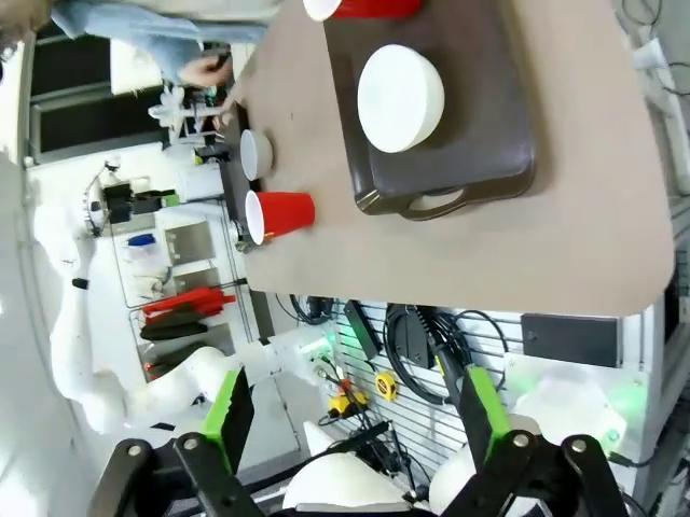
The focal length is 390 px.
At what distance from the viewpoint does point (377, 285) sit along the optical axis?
586mm

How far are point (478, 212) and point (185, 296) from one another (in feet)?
13.72

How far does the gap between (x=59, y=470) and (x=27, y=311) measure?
63.07 inches

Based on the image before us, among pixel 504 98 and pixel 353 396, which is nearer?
pixel 504 98

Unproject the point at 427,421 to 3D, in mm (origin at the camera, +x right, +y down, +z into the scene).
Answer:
(171, 344, 813)

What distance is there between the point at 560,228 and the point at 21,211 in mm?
4471

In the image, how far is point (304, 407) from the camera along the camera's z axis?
13.999ft

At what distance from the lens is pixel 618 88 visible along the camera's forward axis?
0.23 meters

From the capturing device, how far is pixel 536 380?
519 mm

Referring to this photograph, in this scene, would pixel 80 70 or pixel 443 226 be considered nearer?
pixel 443 226

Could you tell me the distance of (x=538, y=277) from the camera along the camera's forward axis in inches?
13.43

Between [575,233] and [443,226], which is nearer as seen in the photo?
[575,233]

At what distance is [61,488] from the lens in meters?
2.58

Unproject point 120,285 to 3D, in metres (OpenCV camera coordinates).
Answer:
(-2.449, 0.201, 3.675)

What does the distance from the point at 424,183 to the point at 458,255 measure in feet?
0.31

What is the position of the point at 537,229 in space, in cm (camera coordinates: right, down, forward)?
(17.2, -3.4, 33.2)

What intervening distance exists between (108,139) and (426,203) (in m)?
4.25

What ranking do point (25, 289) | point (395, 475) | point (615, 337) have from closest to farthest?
1. point (615, 337)
2. point (395, 475)
3. point (25, 289)

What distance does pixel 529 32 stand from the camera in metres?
0.28

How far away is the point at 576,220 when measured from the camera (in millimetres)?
294

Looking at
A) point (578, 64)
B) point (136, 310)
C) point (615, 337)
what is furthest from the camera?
point (136, 310)

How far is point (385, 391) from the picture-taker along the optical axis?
2.974 feet

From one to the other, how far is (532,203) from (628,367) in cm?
26.2
